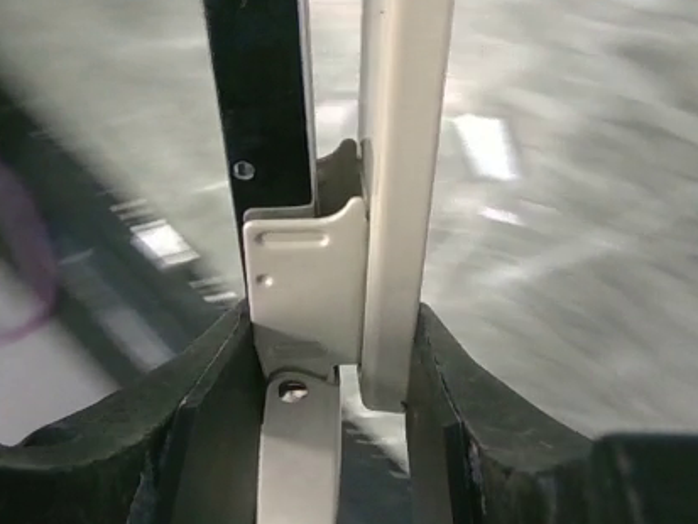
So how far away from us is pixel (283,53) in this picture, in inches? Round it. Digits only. 4
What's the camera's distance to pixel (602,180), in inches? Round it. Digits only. 10
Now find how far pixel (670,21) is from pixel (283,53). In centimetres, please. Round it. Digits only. 19
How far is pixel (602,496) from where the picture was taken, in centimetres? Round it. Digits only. 3
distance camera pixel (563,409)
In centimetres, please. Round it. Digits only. 29
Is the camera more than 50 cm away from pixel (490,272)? No.
